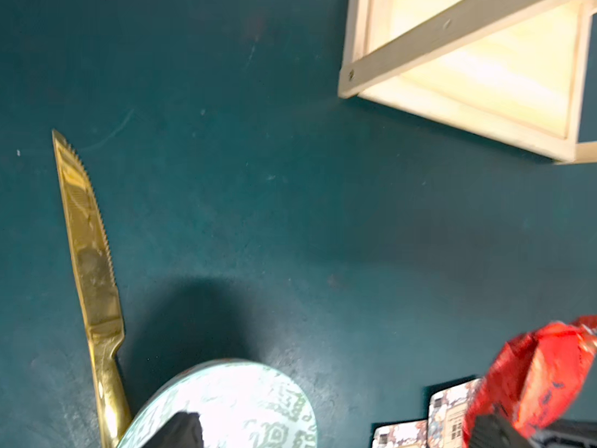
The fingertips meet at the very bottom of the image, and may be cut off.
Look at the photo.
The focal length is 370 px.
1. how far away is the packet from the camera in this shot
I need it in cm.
17.4 cm.
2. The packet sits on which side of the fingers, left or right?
Right.
